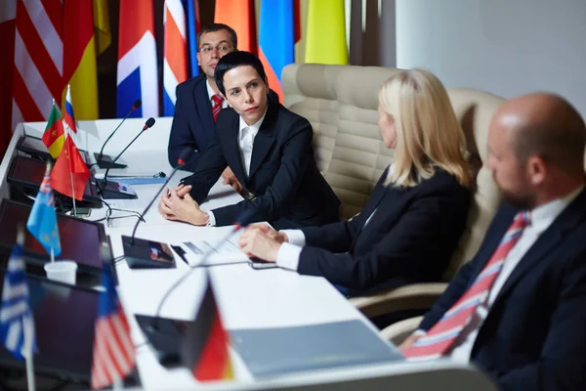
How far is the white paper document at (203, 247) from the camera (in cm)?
224.0
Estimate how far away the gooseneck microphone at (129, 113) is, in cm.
373.2
